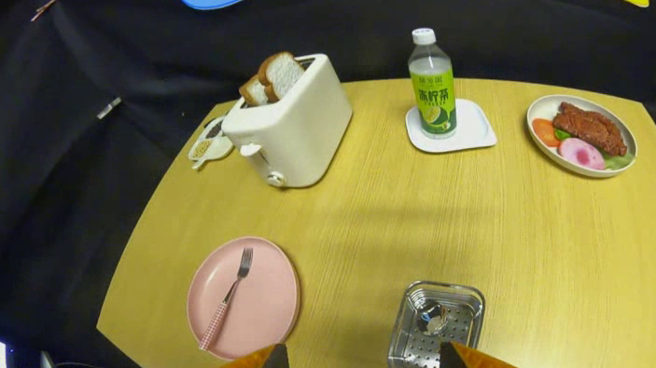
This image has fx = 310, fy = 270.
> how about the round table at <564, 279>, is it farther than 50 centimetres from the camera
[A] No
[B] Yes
[A] No
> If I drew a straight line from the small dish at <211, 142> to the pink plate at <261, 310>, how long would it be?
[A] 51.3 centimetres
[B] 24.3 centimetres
[A] 51.3 centimetres
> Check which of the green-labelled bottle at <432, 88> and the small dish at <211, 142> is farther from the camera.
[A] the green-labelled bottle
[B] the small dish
[B] the small dish
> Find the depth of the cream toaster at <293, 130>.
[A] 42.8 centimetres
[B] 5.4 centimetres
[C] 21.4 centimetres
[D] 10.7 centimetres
[A] 42.8 centimetres
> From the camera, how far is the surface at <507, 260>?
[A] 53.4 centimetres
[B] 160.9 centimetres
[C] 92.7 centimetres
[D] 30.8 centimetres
[D] 30.8 centimetres
